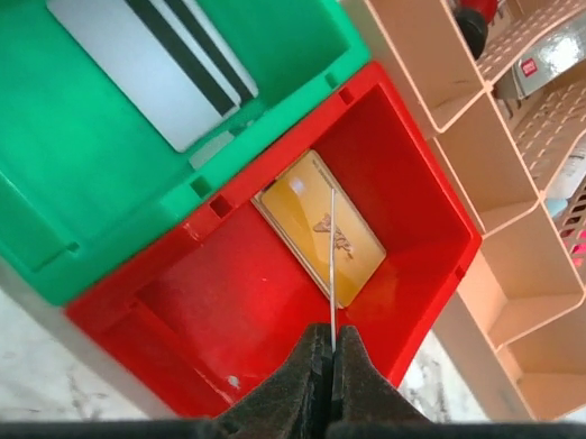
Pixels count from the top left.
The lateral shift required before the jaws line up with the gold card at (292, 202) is 3.0 centimetres left.
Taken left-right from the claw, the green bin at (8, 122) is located 14.1 centimetres left.
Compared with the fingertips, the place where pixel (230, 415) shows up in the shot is lower.
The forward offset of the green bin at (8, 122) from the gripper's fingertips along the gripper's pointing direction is 9.9 centimetres.
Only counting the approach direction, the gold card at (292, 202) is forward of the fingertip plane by 13.4 centimetres.
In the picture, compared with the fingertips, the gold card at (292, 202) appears higher.
